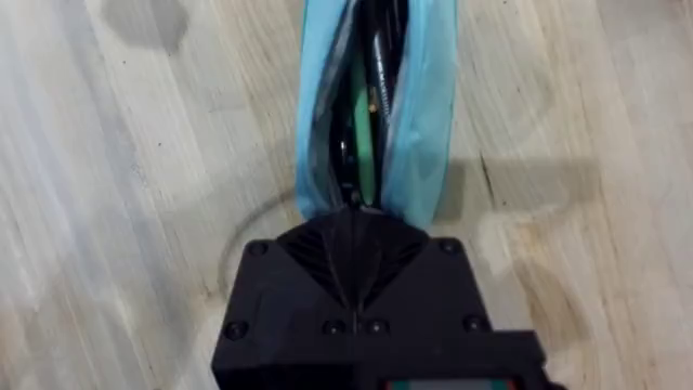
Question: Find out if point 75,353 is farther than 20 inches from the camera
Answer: no

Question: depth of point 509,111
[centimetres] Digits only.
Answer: 25.3

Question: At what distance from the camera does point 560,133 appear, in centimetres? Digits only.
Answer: 25.1

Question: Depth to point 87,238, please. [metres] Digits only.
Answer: 0.292

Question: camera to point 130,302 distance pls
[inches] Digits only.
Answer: 11.5

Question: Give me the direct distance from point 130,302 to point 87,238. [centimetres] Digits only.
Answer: 5.7

